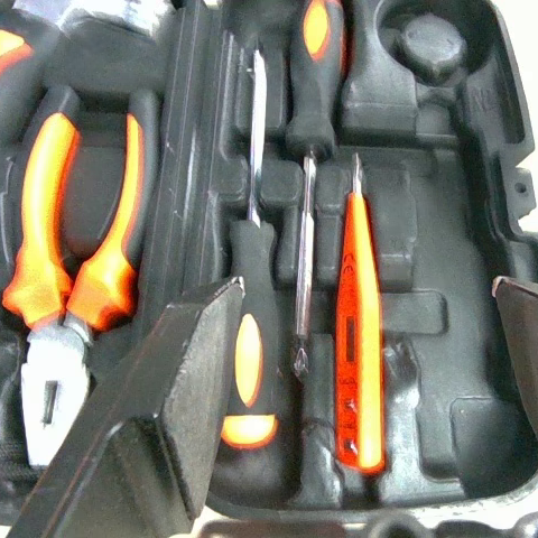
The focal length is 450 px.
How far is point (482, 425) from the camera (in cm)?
14.9
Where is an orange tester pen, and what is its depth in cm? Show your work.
Pixel: (358, 335)
Opposite edges: (359, 158), (359, 471)
Span in the image = 471 - 158 = 313 px
Real span ≈ 11.2 cm
Depth = focal length × real span / span in the image = 450 × 11.2 / 313 = 16.1 cm
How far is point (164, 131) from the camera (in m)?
0.161
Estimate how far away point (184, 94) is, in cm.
16.8
